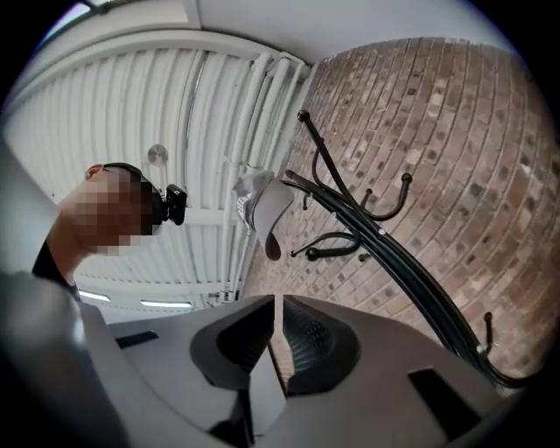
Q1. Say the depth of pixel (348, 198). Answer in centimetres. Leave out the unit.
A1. 23.3

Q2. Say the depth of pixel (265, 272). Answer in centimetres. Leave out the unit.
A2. 148.4

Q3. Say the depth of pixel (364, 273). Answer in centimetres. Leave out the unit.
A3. 49.6

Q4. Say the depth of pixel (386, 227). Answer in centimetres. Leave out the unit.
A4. 42.6

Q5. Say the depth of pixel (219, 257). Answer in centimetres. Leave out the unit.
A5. 238.3

